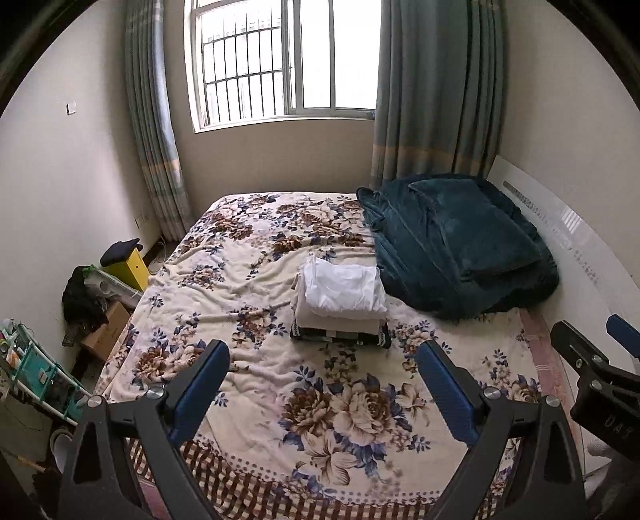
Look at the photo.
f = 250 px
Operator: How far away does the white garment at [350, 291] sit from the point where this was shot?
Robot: 72.8cm
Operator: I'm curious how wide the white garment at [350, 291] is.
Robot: 24.8cm
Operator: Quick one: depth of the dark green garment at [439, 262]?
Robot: 89.7cm
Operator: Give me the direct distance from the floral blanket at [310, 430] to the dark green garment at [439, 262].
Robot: 76.0cm
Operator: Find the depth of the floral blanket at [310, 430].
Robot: 57.6cm
